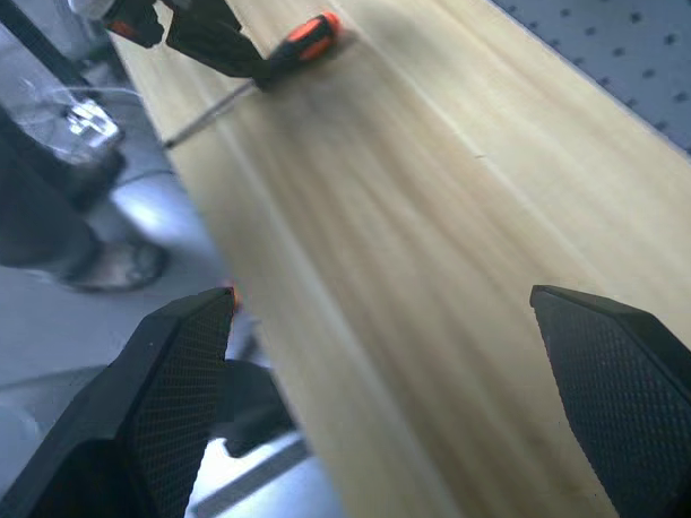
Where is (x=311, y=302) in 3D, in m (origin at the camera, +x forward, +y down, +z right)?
(0.284, 0.028, -0.022)

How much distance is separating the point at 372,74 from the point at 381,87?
17 mm

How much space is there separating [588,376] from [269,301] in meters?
0.228

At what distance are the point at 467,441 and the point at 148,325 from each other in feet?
0.687

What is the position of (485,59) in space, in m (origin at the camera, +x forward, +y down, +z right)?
(0.329, -0.147, 0.103)

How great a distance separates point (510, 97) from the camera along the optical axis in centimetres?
31.1

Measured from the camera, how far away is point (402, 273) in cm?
27.9

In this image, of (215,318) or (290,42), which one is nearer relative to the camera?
(215,318)

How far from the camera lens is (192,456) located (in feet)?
0.250

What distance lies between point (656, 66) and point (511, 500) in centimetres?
25.1

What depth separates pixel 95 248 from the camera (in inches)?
38.38

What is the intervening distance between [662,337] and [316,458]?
8.53 inches

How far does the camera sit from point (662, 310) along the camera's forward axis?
0.798 ft

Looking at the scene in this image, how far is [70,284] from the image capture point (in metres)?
0.978

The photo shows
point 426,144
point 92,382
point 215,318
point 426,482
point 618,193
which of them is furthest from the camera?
point 426,144

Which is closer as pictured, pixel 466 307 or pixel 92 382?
pixel 92 382

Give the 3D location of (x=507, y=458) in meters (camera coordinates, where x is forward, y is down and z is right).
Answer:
(0.233, 0.104, 0.084)

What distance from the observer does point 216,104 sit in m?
0.361

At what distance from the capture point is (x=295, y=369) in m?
0.271

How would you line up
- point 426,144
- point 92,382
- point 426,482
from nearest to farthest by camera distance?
point 92,382, point 426,482, point 426,144

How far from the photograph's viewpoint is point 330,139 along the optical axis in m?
0.329

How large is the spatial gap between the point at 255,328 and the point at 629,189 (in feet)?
0.805

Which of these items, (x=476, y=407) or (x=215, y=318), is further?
(x=476, y=407)
